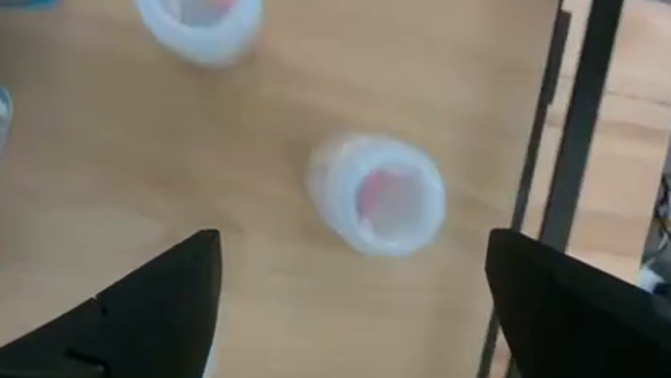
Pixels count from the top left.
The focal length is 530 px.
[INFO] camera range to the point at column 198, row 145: 19 cm
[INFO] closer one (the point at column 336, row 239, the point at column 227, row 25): the point at column 227, row 25
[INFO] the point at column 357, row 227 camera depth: 15 cm
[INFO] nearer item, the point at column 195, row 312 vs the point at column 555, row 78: the point at column 195, row 312
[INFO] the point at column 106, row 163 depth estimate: 19 cm
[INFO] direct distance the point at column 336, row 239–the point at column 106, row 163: 9 cm
